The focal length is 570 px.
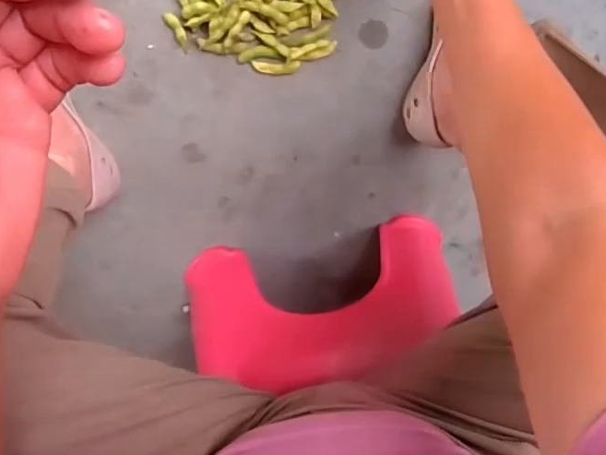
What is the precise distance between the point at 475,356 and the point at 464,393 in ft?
0.092

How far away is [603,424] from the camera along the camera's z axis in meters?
0.196

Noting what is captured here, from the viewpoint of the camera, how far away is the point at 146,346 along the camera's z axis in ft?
2.575

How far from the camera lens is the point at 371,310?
22.19 inches

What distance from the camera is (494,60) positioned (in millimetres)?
317

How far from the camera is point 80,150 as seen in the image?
54.0 cm

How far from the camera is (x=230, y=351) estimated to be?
574 millimetres

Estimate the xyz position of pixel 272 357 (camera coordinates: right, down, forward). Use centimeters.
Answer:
(-3.0, 12.8, 55.0)

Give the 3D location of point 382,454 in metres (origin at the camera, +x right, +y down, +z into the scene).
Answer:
(0.048, 0.143, 0.334)

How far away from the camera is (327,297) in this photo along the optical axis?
76.2cm

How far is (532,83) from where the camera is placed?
30.0 centimetres

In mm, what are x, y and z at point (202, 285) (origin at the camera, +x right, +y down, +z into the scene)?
(-118, 69, 663)

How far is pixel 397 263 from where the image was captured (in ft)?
2.023
